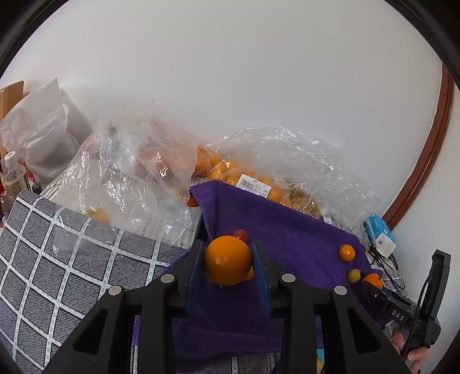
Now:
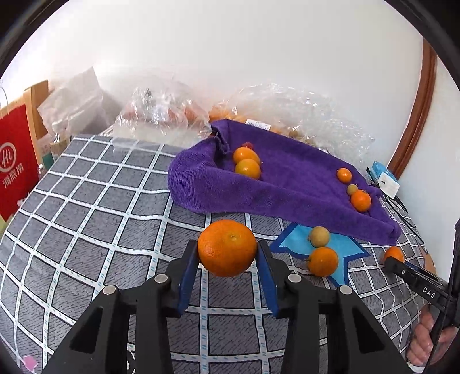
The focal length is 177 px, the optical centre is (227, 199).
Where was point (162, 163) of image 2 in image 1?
[120, 272]
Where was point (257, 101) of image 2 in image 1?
[256, 148]
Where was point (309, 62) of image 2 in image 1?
[325, 100]
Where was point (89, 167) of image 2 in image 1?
[33, 262]
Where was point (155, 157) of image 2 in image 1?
[110, 259]
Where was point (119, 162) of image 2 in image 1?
[65, 262]
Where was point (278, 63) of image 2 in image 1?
[288, 97]
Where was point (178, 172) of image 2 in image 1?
hidden
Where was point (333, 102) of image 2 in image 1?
[342, 150]
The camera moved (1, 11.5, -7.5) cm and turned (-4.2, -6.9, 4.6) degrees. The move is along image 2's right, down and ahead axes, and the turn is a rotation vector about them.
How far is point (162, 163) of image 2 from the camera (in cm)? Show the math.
Same point in image 1: (120, 272)
Lens distortion: too large to triangulate
Estimated depth ≈ 22.8 cm
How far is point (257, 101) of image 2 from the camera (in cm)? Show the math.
Same point in image 1: (256, 148)
Lens distortion: too large to triangulate
Estimated depth ≈ 38.0 cm
